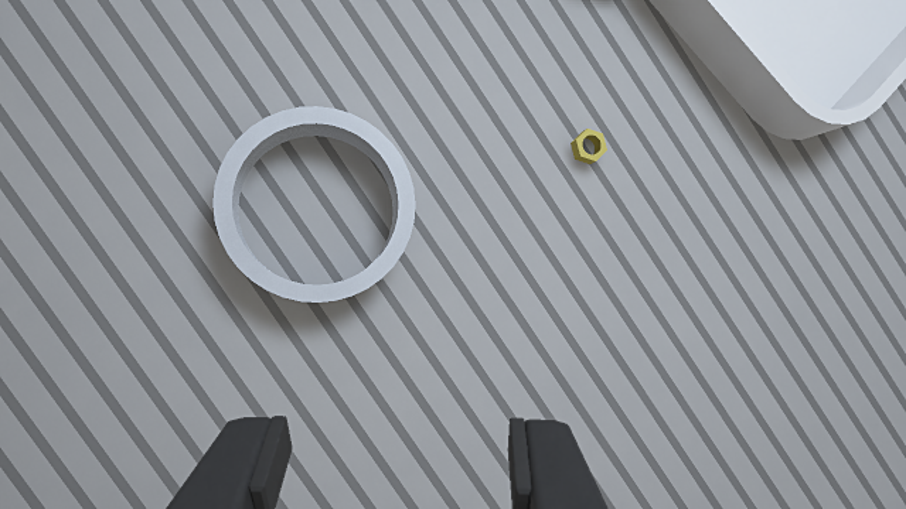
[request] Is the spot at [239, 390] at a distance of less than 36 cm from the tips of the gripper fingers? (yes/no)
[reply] Yes
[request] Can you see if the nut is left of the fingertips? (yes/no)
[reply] No
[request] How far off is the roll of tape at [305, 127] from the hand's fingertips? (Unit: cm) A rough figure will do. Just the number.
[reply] 23
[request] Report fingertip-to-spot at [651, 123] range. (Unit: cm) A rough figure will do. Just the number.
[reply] 31
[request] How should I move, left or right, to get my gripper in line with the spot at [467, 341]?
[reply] right
